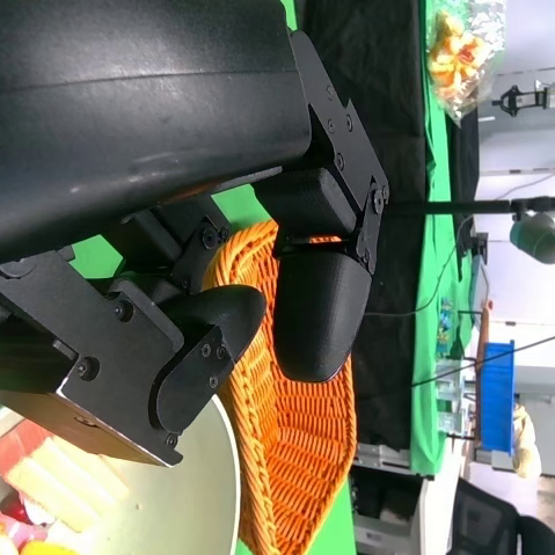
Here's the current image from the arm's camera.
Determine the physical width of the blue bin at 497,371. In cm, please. 7.4 cm
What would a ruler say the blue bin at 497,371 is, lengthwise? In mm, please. 260 mm
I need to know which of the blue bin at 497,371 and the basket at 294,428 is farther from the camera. the blue bin
